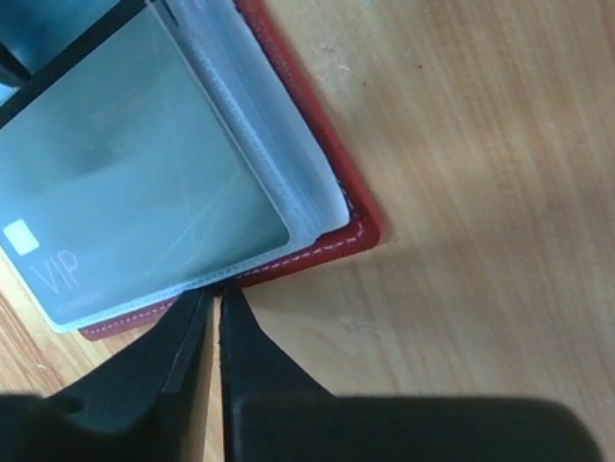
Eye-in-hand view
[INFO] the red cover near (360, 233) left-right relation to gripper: Right
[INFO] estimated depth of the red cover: 124 millimeters
